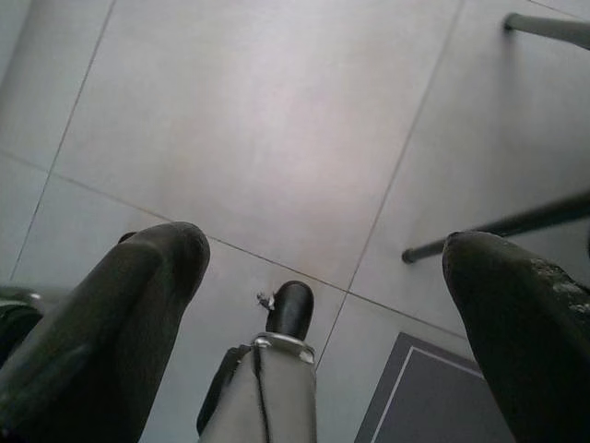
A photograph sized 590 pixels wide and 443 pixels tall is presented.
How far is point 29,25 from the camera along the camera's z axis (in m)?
0.668

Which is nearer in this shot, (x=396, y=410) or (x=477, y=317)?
(x=477, y=317)

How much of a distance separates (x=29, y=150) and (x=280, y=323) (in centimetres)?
54.2

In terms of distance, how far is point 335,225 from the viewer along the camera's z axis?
2.101 ft

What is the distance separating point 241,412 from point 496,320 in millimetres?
203

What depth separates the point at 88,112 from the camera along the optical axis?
662 mm

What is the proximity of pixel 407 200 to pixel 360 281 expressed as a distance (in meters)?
0.161

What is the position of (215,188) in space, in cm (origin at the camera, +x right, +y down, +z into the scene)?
(-13.8, -4.9, 64.6)

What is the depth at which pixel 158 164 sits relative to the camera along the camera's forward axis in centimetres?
65.3

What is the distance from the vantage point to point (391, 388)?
64.9 centimetres

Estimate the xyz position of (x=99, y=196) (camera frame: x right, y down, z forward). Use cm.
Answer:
(-34.8, -3.7, 66.0)

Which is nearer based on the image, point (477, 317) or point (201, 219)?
point (477, 317)

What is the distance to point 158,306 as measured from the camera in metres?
0.073

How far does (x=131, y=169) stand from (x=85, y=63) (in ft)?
0.683

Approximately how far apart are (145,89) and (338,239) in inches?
16.89

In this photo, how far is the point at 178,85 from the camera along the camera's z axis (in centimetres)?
65.1

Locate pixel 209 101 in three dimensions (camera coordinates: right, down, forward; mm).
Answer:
(-149, -202, 649)

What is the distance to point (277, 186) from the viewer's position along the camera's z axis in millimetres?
643

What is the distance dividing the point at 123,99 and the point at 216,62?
0.178 m

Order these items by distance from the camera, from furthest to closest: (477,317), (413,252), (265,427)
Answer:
(413,252), (265,427), (477,317)

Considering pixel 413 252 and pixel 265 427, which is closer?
pixel 265 427

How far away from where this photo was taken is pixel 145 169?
65.4 cm

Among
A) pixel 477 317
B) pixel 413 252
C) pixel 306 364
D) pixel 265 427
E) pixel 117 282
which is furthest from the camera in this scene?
pixel 413 252
